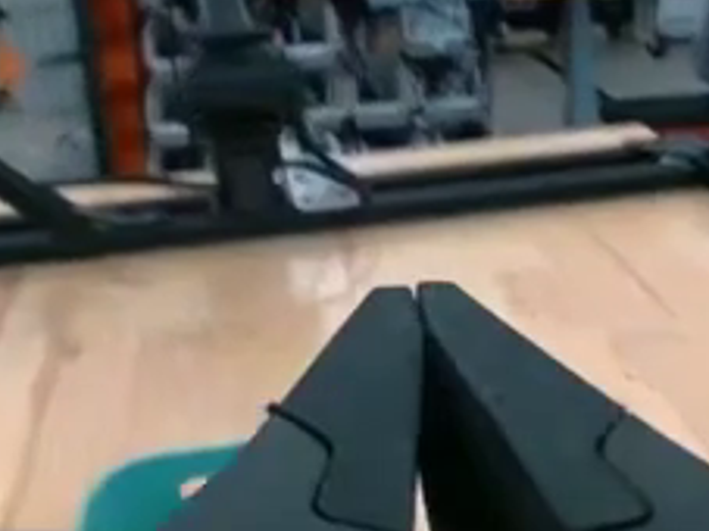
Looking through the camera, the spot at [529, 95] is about 3.569 m away.
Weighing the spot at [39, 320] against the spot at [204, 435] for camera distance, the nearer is the spot at [204, 435].
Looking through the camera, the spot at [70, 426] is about 0.550 m away.
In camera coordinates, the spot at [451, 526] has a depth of 0.090 m.
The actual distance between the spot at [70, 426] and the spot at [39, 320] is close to 0.143 m.
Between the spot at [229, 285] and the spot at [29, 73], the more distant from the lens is the spot at [29, 73].
